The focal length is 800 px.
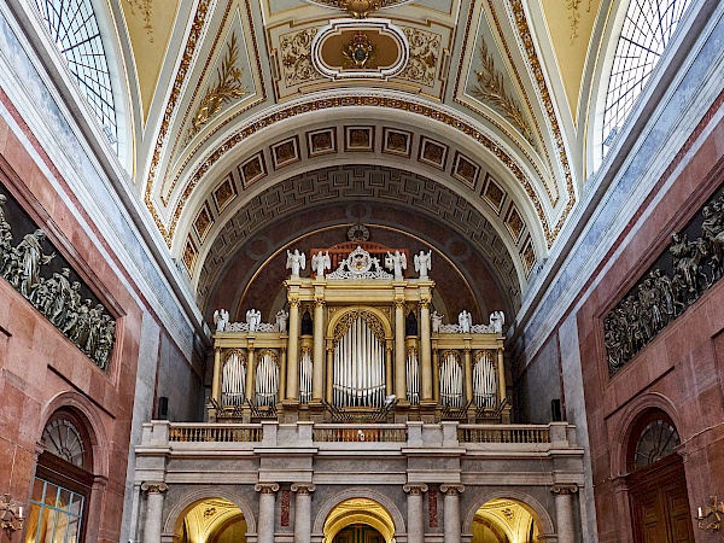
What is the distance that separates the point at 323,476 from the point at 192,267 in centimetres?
684

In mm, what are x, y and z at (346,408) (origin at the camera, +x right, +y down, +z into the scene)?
(-330, 2998, 17406)

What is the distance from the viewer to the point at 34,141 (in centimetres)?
1030

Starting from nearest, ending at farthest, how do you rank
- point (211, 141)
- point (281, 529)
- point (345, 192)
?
point (281, 529) < point (211, 141) < point (345, 192)

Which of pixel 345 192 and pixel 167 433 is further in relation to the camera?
pixel 345 192

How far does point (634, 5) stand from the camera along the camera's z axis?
13.0 metres

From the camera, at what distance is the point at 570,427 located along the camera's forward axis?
48.9 feet

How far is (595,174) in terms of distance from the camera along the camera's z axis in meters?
13.6

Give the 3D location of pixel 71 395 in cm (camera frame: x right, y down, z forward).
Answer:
(-421, 179, 1153)

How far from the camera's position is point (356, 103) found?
1850cm

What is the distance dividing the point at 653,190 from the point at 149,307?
30.7ft

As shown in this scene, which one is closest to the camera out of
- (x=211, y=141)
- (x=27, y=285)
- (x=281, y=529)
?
(x=27, y=285)

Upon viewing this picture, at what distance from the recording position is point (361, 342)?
18.3m

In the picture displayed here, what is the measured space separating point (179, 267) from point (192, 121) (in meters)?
3.22

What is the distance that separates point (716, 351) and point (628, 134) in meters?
3.81

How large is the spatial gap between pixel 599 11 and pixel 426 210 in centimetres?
901

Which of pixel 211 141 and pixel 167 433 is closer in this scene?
pixel 167 433

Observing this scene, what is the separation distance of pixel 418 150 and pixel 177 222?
6.27 m

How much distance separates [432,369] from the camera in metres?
18.1

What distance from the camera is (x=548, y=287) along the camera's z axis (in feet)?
55.4

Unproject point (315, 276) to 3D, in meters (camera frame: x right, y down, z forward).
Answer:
(-1.10, 0.13, 18.86)

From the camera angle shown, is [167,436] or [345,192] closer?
[167,436]

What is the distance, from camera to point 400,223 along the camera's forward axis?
878 inches
